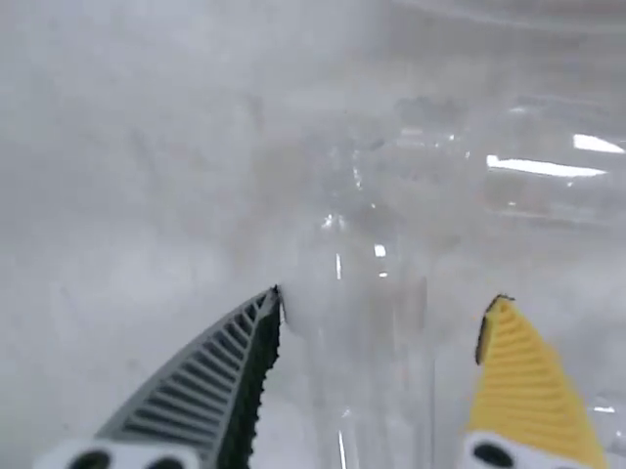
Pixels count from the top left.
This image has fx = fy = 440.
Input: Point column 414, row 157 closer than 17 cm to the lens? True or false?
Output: True.
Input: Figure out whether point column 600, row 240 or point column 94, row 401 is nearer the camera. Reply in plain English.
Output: Comparing how far point column 94, row 401 and point column 600, row 240 are from the camera, the nearer is point column 600, row 240.
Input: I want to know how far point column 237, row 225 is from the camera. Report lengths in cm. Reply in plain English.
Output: The distance between the camera and point column 237, row 225 comes out to 13.7 cm.
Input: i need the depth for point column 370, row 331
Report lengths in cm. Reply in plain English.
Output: Point column 370, row 331 has a depth from the camera of 15.2 cm.
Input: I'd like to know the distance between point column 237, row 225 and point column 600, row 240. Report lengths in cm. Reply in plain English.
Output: In the real scene, point column 237, row 225 and point column 600, row 240 are separated by 11.4 cm, point to point.
